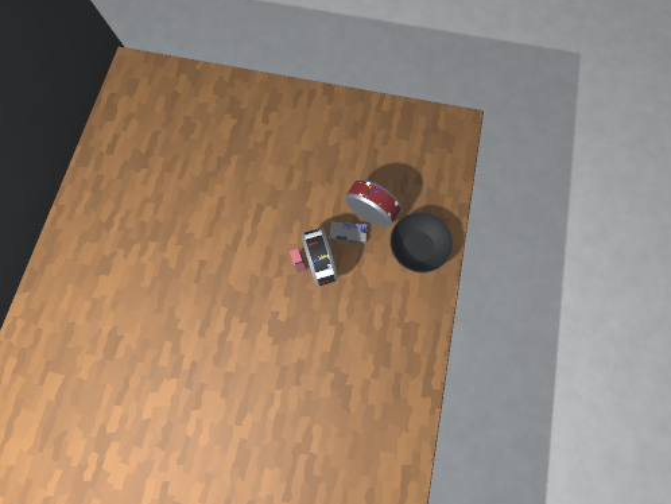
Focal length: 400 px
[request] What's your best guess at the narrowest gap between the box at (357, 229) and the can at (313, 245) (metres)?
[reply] 0.01 meters
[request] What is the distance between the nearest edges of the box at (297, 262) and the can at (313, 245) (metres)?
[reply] 0.01 meters
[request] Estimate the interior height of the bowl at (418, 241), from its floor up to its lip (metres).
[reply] 0.03 meters
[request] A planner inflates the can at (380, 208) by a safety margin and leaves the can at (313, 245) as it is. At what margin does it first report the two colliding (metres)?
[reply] 0.06 meters
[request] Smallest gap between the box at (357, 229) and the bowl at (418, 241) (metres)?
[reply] 0.04 meters
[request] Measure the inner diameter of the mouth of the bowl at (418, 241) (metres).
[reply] 0.10 meters
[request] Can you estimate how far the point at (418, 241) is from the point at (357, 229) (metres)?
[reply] 0.10 meters
